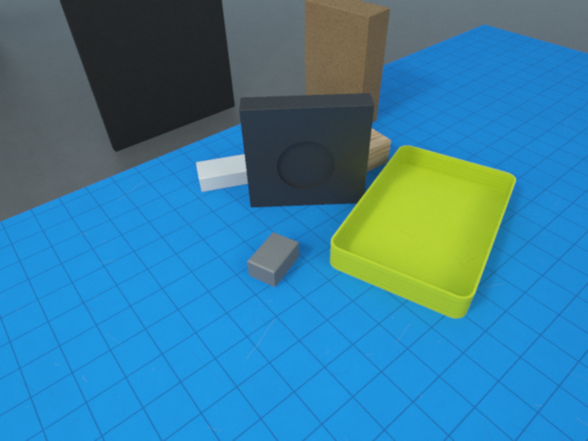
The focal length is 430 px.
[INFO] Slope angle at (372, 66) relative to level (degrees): 90
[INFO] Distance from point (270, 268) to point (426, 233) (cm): 14
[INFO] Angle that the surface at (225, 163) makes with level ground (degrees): 0
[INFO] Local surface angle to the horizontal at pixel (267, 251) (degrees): 0
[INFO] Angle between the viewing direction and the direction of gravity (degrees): 48
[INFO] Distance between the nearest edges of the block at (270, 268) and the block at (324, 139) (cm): 5
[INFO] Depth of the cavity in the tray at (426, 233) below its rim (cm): 2
